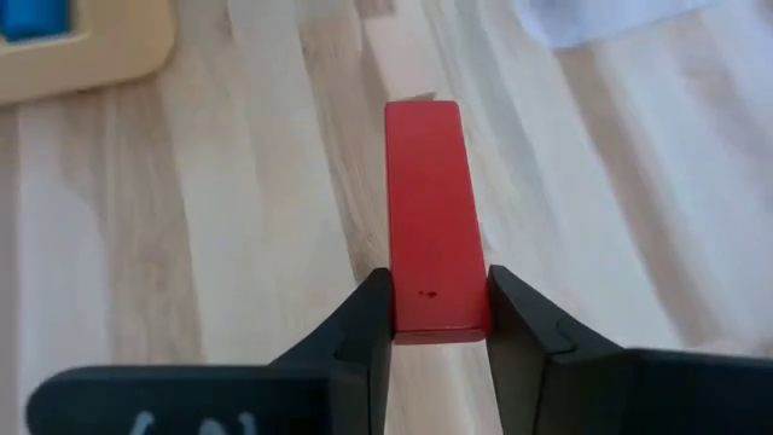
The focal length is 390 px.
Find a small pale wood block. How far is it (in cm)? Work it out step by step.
Location: (399, 46)
Edges: (377, 66), (426, 50)
Size in the image = √((426 − 377)² + (66 − 50)²) = 52 px
True size ≈ 3.7 cm
Distance = focal length × true size ÷ size in the image = 390 × 3.7 ÷ 52 = 27.8 cm
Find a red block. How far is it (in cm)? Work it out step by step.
Location: (439, 266)
Edges: (388, 224), (476, 219)
Size in the image = √((476 − 388)² + (224 − 219)²) = 88 px
True size ≈ 2.4 cm
Distance = focal length × true size ÷ size in the image = 390 × 2.4 ÷ 88 = 10.6 cm
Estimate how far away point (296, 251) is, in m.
0.227
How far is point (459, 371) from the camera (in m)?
0.215
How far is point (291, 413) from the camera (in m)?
0.037
